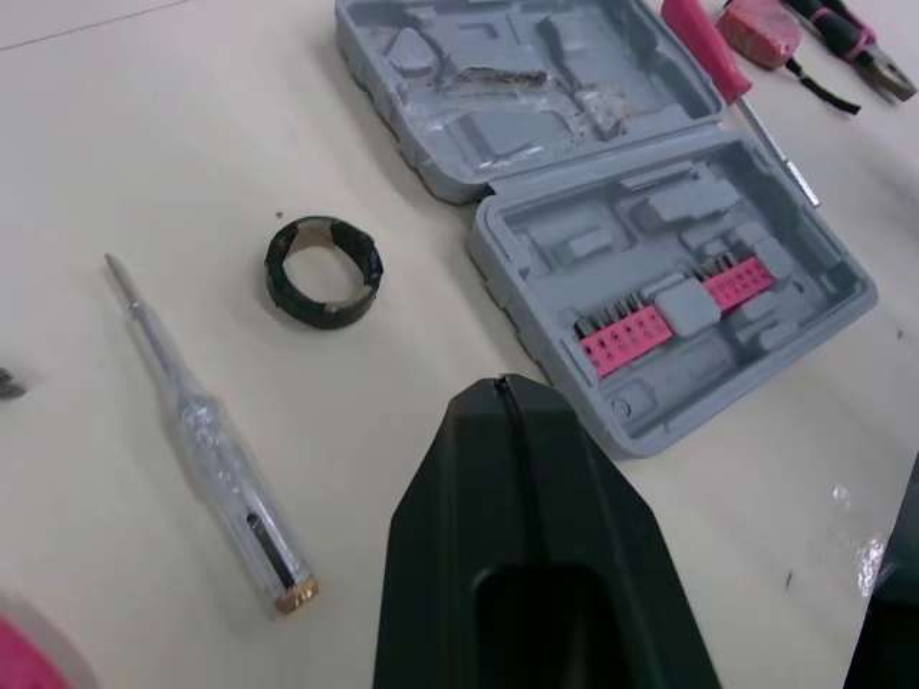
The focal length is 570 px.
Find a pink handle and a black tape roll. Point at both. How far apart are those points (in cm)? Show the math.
Pink handle: pixel (694, 39), depth ~ 36.6 cm
Black tape roll: pixel (310, 230), depth ~ 21.9 cm
Difference in the image plane ~ 26.5 cm
Depth difference = 36.6 - 21.9 = 14.7 cm
Total distance = sqrt(difference in the image plane**2 + depth difference**2) = sqrt(26.5**2 + 14.7**2) = 30.3 cm
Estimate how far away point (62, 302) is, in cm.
18.8
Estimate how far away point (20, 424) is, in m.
0.17
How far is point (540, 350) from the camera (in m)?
0.22
